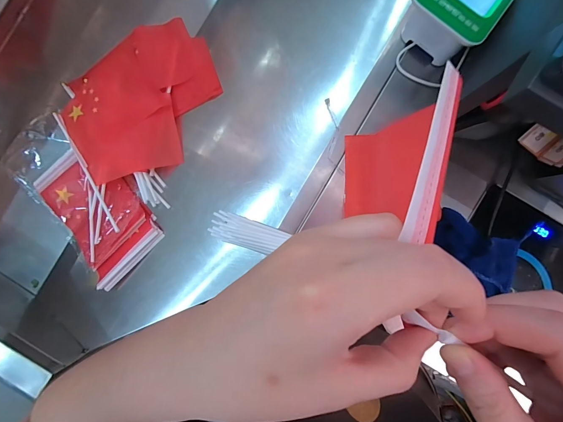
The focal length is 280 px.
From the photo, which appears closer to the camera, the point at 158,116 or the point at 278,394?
the point at 278,394

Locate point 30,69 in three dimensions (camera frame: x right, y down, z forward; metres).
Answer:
(-0.450, -0.255, 0.523)

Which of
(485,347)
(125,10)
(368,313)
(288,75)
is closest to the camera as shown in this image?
(368,313)

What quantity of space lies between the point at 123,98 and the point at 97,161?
12.2 centimetres

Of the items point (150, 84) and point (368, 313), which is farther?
point (150, 84)

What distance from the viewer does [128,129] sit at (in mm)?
510

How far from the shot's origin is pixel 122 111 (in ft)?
1.69

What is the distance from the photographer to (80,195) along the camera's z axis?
1.823 feet

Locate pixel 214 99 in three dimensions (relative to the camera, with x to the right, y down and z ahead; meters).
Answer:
(-0.119, -0.198, 0.509)

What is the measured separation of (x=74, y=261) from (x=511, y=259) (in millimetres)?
755

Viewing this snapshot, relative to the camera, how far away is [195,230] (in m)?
0.48

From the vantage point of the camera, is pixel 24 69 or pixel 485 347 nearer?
pixel 485 347

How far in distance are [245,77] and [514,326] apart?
50.7cm

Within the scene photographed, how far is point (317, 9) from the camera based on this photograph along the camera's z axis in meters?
0.49

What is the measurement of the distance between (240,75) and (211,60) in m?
0.07

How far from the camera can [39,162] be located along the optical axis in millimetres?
584

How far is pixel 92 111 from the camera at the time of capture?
52.7 centimetres

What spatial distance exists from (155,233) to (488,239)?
1.708 feet

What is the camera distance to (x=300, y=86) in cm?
48.1

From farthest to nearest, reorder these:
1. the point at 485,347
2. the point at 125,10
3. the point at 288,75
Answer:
1. the point at 125,10
2. the point at 288,75
3. the point at 485,347

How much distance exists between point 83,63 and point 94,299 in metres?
0.46

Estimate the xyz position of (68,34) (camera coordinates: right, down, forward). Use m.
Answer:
(-0.394, -0.328, 0.538)

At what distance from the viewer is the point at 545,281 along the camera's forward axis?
0.41 metres
